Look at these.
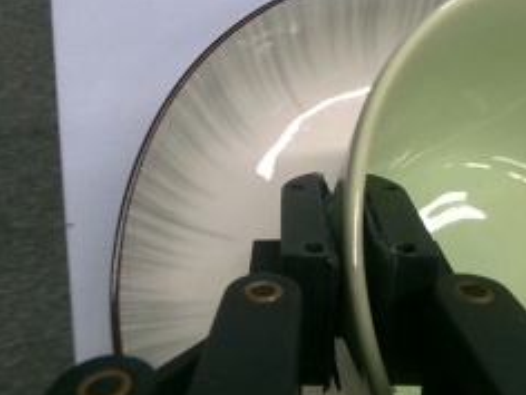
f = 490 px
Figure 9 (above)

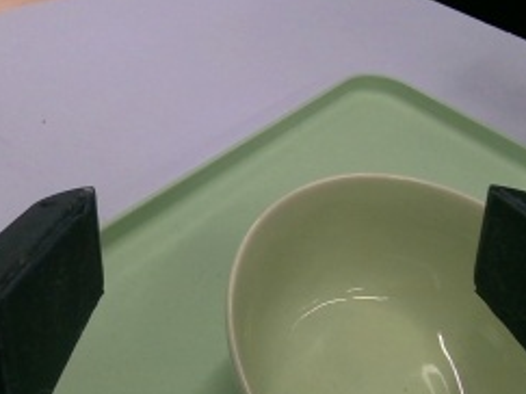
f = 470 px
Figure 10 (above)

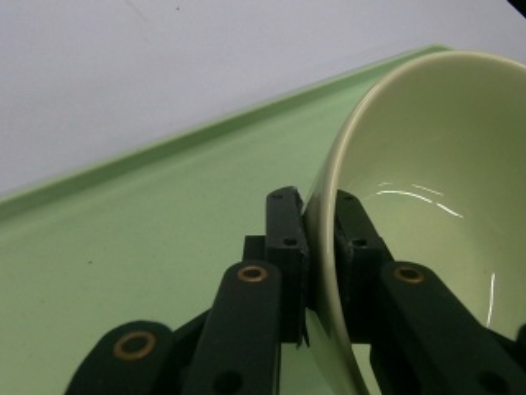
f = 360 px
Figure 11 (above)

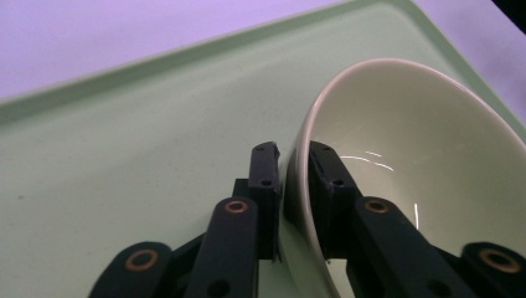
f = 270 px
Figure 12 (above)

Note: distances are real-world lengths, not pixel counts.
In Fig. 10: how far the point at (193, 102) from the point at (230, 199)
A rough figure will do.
3 inches.
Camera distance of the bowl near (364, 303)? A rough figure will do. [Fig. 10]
8 inches.
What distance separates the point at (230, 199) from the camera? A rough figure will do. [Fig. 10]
10 inches.
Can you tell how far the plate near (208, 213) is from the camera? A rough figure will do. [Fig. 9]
5 inches.
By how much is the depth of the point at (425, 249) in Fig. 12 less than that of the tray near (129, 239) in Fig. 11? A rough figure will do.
4 inches.
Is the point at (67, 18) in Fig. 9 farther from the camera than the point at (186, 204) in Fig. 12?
Yes.
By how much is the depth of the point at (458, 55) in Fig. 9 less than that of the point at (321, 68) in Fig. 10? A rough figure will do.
10 inches.
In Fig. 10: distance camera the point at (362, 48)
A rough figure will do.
15 inches.
